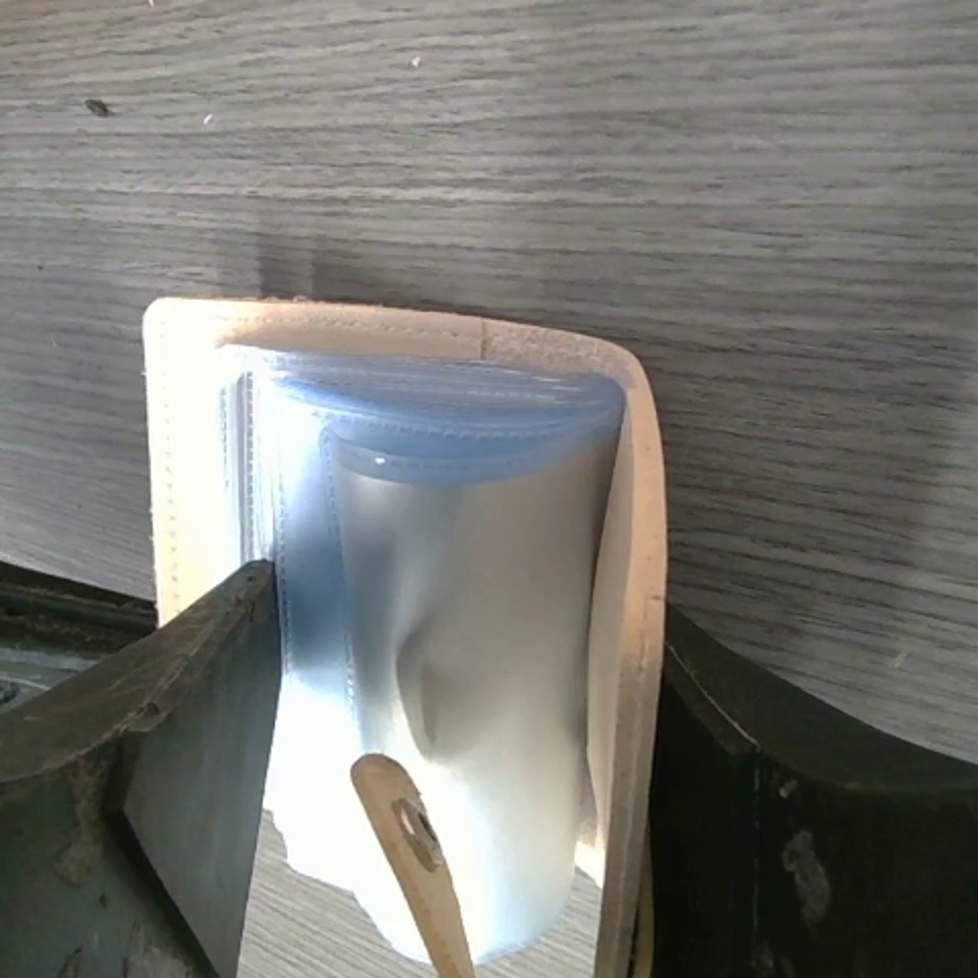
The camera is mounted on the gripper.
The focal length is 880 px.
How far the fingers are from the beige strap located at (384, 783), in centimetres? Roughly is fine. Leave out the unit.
3
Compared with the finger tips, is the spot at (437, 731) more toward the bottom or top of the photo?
bottom
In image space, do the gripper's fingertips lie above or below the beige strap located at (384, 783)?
above
